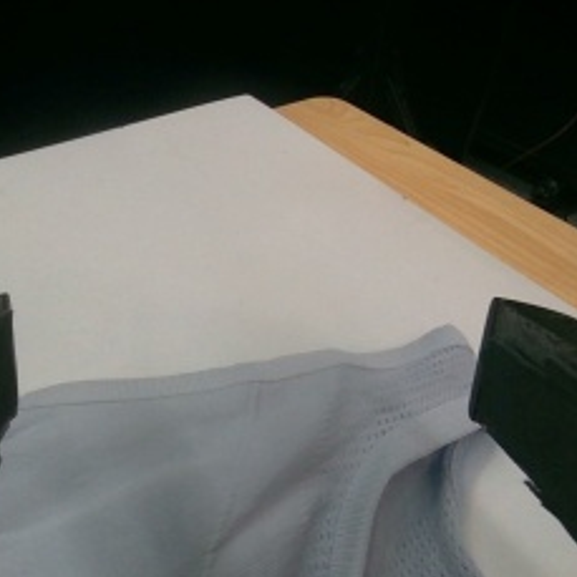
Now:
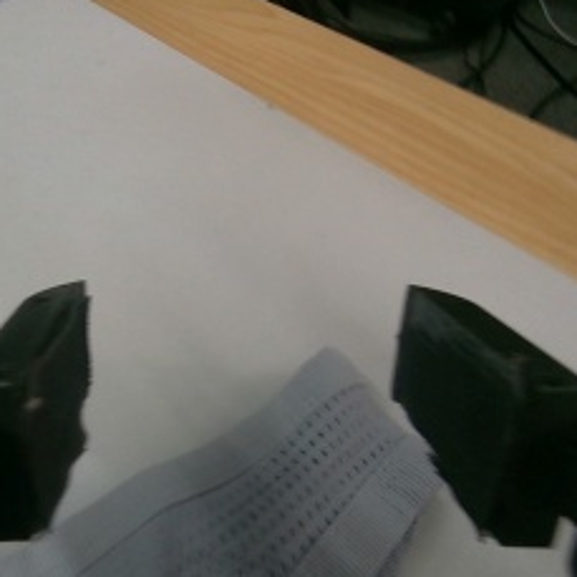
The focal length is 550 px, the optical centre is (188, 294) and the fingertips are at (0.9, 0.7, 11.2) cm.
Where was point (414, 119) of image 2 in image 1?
[510, 228]
